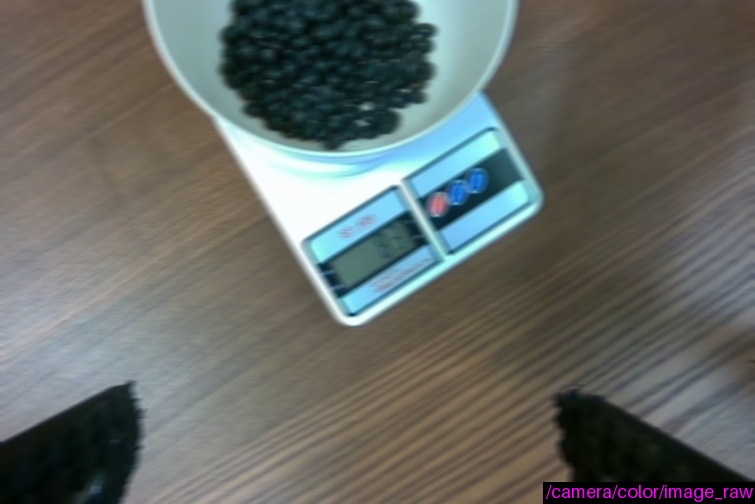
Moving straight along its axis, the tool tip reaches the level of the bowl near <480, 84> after 0.144m.
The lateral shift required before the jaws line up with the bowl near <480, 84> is 0.054m to the right.
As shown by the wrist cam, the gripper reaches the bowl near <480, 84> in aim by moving up.
